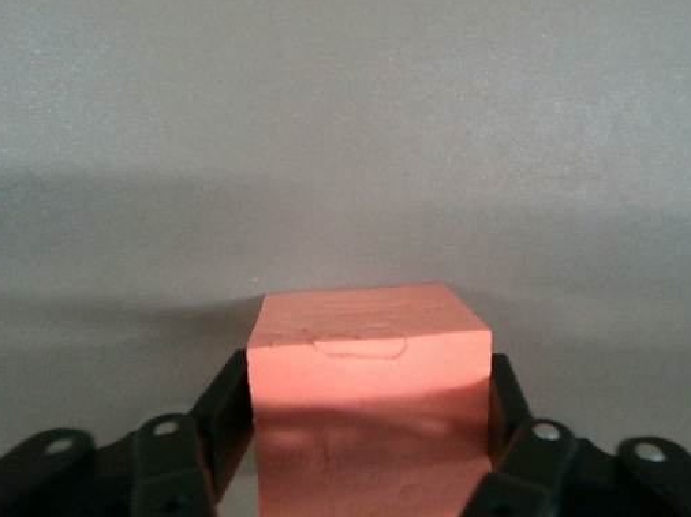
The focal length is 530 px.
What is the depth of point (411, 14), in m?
0.18
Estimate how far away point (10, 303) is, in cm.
16.7
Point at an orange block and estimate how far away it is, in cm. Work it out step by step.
Location: (368, 379)
Endpoints: (253, 401), (486, 401)
Size in the image = 486 − 253 = 233 px
Physical size ≈ 5.8 cm
Distance from the camera = focal length × physical size / size in the image = 530 × 5.8 / 233 = 13.2 cm
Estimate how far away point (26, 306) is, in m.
0.17
